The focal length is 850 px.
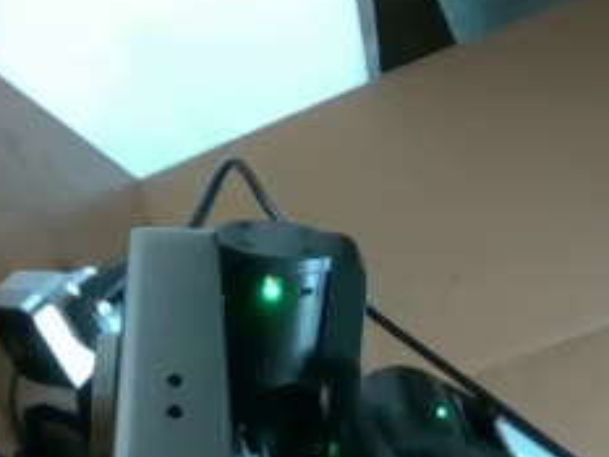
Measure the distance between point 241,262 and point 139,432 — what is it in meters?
0.281

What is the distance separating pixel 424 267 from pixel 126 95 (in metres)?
0.456

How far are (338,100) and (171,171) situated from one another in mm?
261

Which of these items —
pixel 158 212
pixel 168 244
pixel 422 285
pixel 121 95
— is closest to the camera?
pixel 168 244

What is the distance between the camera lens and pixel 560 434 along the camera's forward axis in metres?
1.096

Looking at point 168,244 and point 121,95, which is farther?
point 121,95

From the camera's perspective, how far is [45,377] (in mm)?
319

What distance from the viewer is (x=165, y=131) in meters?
1.128

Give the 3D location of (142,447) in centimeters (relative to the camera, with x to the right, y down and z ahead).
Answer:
(-1.6, 2.2, 8.4)

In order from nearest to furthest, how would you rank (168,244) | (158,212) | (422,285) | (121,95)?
(168,244)
(121,95)
(422,285)
(158,212)

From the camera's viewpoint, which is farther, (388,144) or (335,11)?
(388,144)

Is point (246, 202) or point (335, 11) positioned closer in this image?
point (335, 11)

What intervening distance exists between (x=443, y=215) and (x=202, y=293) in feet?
3.541

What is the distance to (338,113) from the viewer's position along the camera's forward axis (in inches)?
47.95

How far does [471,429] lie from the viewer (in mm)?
408

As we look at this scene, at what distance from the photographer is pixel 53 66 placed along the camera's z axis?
0.847 meters

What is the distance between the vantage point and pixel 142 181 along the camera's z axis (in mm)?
1252

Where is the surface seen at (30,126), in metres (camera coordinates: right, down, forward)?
(-0.286, -0.106, 0.856)

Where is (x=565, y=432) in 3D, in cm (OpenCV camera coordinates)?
(31.6, 25.2, 109.7)

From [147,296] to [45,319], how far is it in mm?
208

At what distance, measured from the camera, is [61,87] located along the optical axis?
35.33 inches

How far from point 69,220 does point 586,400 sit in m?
0.671

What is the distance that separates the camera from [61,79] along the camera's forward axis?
87.8 cm
